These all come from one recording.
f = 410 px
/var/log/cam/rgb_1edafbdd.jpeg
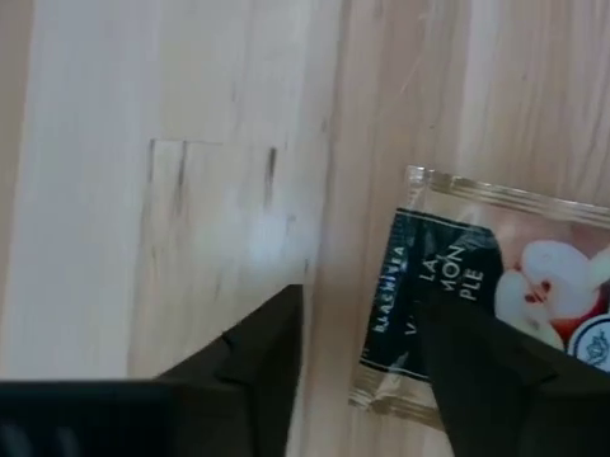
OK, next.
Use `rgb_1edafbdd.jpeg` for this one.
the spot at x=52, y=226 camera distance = 115 millimetres
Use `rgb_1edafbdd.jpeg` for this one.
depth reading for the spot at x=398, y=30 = 96 millimetres
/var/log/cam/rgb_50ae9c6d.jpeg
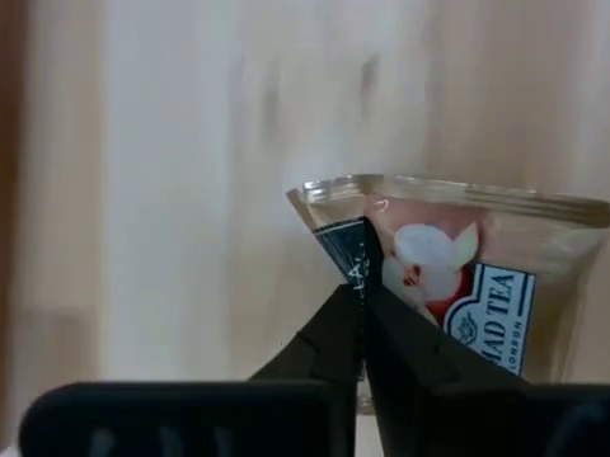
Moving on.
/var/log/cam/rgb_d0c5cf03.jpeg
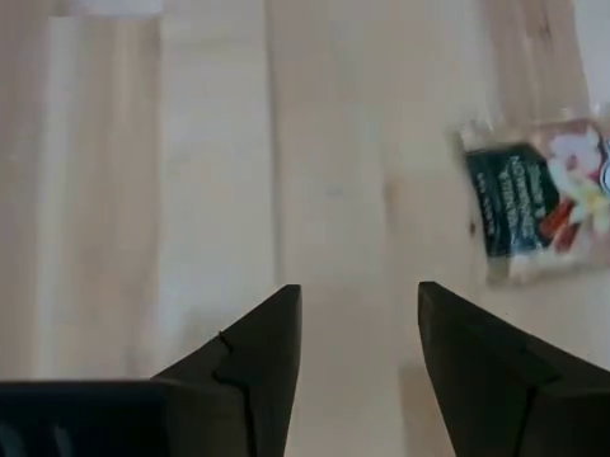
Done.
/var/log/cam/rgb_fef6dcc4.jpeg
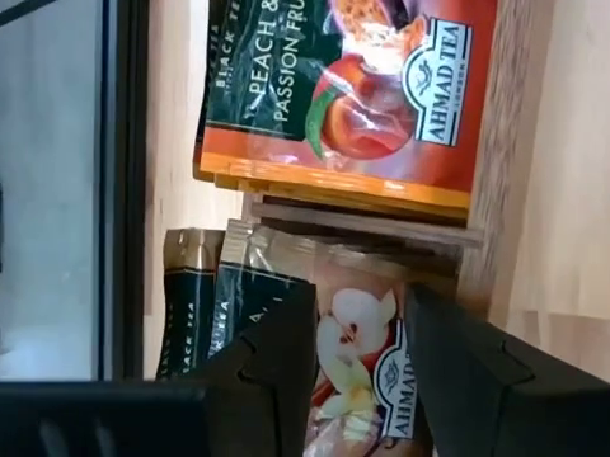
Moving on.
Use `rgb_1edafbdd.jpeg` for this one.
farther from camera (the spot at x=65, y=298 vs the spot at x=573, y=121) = The spot at x=65, y=298
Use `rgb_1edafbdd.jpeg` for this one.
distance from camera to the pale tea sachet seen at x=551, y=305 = 91 millimetres
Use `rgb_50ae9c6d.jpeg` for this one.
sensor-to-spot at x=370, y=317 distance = 86 millimetres
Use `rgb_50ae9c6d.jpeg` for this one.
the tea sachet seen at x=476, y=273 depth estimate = 87 millimetres
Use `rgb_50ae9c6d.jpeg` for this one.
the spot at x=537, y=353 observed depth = 88 millimetres
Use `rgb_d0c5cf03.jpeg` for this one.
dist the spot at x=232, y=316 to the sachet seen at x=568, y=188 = 136 millimetres
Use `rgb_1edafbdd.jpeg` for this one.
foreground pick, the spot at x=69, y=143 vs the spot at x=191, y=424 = The spot at x=191, y=424
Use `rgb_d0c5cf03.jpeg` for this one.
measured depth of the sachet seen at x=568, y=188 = 152 millimetres
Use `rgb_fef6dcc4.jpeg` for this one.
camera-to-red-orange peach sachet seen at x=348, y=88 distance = 100 millimetres
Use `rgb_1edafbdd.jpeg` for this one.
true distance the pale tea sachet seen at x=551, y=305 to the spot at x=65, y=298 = 125 millimetres
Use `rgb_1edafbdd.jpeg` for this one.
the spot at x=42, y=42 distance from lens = 113 millimetres
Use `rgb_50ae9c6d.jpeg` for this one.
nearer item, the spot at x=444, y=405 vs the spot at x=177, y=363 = The spot at x=444, y=405
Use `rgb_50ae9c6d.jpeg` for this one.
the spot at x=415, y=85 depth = 93 millimetres
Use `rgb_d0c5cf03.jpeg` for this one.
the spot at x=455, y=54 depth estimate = 170 millimetres
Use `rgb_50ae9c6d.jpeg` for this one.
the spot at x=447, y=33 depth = 90 millimetres
